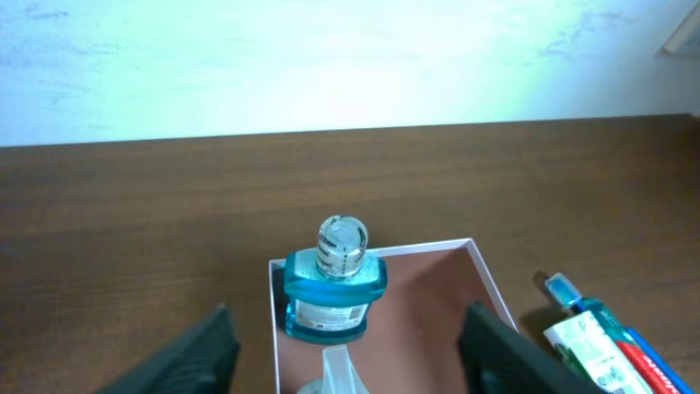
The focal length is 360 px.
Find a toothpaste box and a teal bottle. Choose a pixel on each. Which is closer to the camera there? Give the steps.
Toothpaste box: at (580, 339), depth ≈ 35.6 cm
Teal bottle: at (336, 280), depth ≈ 25.2 cm
Comparison: 25.2 < 35.6
Answer: teal bottle
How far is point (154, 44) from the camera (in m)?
0.410
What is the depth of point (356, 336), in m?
0.347
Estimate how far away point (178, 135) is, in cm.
51.4
